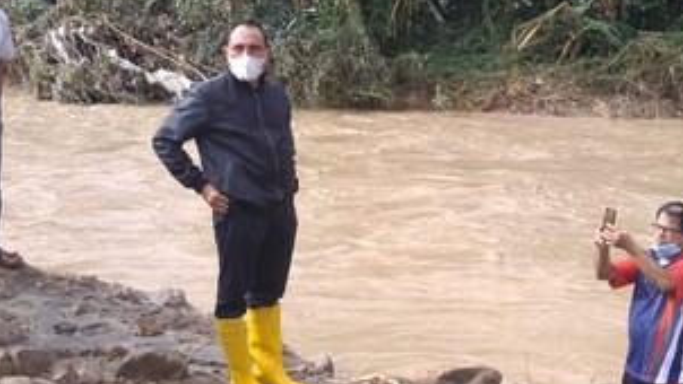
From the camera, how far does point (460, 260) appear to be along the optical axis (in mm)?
9614

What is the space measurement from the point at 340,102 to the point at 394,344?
11254 mm

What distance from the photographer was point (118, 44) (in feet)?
64.8

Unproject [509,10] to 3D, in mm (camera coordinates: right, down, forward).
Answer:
(2879, -3107, 20291)

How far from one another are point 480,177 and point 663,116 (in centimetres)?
534

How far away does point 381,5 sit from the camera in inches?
765

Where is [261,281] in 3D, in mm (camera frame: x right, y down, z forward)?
(-327, 365, 4876)

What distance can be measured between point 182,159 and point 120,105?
14402 millimetres

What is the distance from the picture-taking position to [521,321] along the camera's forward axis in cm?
801

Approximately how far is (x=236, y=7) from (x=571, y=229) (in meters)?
10.4

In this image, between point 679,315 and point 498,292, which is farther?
point 498,292

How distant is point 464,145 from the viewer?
15.1 m

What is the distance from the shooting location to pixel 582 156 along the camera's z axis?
1411 cm

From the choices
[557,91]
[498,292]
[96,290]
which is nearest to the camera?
[96,290]

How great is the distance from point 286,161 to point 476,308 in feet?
12.6

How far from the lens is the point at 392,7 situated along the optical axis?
770 inches

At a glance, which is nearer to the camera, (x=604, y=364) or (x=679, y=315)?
(x=679, y=315)

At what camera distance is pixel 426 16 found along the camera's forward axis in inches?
804

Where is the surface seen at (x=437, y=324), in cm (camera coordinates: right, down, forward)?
(65, 89, 799)

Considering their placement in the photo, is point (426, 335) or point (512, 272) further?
point (512, 272)

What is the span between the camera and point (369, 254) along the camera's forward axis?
9889 mm

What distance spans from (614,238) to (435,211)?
6.96 metres

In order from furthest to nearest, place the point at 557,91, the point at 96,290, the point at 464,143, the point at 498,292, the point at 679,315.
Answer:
the point at 557,91
the point at 464,143
the point at 498,292
the point at 96,290
the point at 679,315
